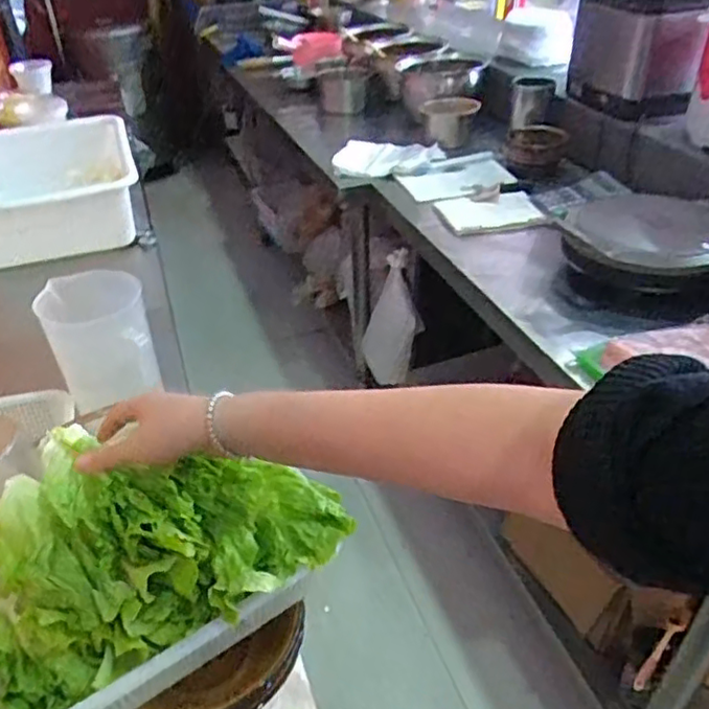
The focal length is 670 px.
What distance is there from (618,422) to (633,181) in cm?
116.5

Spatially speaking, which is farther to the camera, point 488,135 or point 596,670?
point 488,135

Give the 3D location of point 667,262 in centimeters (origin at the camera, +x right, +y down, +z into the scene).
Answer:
(47.2, -13.6, 106.4)

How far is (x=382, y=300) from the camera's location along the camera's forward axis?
1554 millimetres

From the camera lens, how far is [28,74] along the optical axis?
2.19 metres

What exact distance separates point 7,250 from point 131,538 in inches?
36.56

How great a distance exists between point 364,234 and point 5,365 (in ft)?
2.76

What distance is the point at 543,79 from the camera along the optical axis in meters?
1.62

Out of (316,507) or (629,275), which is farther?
(629,275)

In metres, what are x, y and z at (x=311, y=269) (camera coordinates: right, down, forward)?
(-0.135, -0.256, 2.059)

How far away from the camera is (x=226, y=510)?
0.52m

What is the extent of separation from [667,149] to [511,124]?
14.19 inches

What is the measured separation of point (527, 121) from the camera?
1548mm

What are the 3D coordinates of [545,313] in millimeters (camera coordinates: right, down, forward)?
(301, -63, 1094)

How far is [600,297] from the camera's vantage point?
110.2 centimetres

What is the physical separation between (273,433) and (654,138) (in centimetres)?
118.7

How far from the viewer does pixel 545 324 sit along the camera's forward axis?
3.482 ft

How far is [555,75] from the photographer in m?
1.62

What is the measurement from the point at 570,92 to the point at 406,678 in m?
1.32

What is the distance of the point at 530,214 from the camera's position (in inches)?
53.01

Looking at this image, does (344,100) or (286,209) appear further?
(286,209)

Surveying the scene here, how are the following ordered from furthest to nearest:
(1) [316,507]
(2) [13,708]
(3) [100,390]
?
1. (3) [100,390]
2. (1) [316,507]
3. (2) [13,708]

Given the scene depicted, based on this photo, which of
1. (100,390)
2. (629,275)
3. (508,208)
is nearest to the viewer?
(100,390)
